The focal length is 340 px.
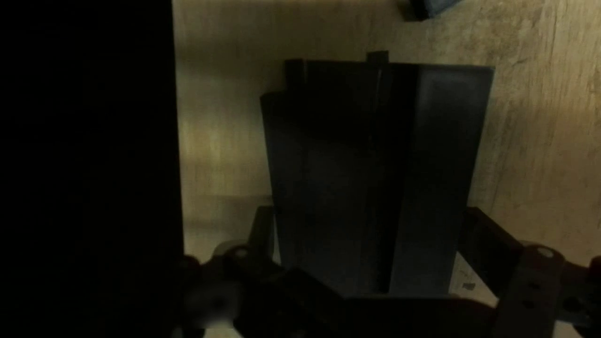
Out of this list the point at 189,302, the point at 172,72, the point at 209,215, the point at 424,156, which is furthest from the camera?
the point at 209,215

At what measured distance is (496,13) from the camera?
0.14 meters

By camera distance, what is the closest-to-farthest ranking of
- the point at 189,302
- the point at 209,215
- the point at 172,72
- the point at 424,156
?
the point at 189,302
the point at 424,156
the point at 172,72
the point at 209,215

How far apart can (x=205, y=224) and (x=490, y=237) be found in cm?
12.7

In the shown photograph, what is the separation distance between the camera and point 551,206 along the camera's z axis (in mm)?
163

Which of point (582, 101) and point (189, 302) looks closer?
point (189, 302)

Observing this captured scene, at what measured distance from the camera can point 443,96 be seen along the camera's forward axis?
119 mm

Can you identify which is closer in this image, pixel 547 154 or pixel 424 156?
pixel 424 156

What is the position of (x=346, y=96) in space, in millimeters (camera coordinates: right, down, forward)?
(16, -27, 125)

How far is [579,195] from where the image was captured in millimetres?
160

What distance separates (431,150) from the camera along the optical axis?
12.5 centimetres

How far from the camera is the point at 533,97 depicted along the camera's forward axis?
14.7 cm

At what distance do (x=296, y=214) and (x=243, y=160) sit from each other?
0.118ft

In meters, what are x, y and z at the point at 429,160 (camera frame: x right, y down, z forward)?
(0.047, -0.004, 0.127)

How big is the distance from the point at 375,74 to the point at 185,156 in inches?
3.67

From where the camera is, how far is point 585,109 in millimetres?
147

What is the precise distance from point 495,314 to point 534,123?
0.11 metres

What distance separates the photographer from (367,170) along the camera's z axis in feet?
0.43

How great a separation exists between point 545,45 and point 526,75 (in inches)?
0.51

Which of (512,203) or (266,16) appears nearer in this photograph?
(266,16)

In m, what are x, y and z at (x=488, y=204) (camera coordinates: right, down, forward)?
(0.089, 0.016, 0.165)

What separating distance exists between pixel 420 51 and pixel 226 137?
92mm

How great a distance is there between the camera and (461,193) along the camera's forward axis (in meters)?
0.13
